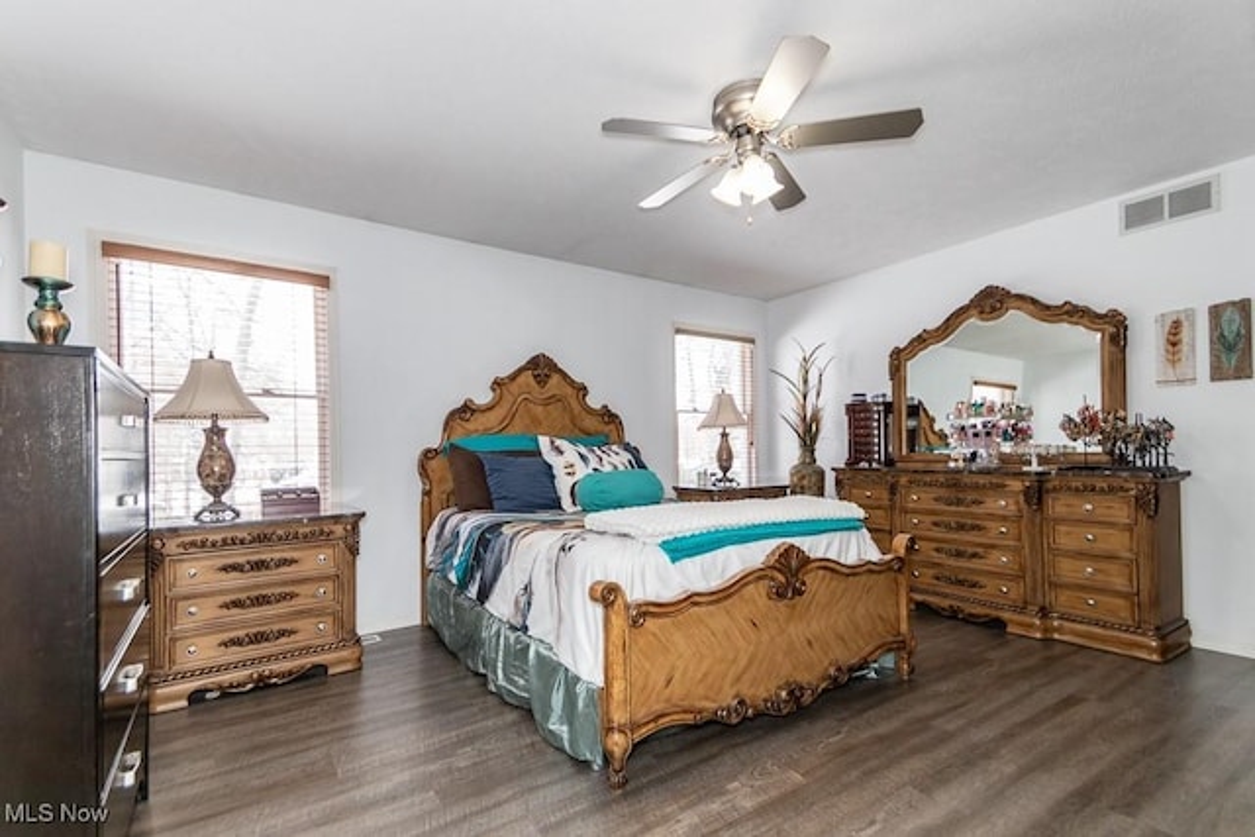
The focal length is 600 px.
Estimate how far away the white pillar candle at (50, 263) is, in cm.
152.2
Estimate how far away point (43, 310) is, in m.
1.498
